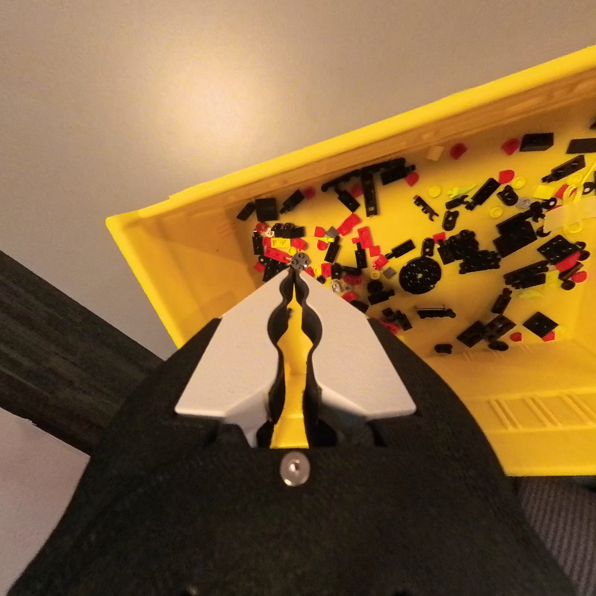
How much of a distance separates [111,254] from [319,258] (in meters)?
0.197

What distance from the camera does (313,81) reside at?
16.1 centimetres

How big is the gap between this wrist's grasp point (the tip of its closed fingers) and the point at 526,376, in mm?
210

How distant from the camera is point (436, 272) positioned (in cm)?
19.9

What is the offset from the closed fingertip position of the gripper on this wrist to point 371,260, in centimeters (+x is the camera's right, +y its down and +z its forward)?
(6.0, -1.6, 5.3)

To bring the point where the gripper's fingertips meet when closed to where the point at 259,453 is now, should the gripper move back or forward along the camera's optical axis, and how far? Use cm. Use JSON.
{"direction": "back", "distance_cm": 10.0}

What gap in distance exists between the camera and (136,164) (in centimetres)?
19.7

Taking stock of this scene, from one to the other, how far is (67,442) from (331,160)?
264.2 cm

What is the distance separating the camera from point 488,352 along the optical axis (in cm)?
23.1

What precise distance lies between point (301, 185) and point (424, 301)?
141 mm

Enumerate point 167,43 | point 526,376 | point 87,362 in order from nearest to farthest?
point 167,43 → point 526,376 → point 87,362

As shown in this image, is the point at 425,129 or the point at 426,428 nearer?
the point at 426,428

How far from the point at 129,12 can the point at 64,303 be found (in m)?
1.528

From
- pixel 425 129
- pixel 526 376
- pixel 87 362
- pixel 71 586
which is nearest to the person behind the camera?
pixel 71 586

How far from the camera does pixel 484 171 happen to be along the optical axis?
0.547 ft

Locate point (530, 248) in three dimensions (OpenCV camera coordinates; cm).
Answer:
(17.4, -3.7, 18.7)

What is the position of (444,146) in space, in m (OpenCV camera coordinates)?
(0.095, -0.098, 0.162)

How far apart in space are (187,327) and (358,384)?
0.359ft

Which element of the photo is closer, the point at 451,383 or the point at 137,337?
the point at 451,383

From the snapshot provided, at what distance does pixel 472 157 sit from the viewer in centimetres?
16.4

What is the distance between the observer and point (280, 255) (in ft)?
0.690

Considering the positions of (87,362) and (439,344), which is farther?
(87,362)

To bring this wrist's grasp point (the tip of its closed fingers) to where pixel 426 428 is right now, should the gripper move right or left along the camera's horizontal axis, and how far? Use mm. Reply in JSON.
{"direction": "right", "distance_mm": 31}

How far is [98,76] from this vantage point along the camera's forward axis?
173 millimetres

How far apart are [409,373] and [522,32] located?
0.205 m

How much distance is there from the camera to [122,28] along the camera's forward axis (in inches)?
6.29

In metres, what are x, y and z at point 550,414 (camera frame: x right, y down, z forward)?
(0.182, 0.084, 0.180)
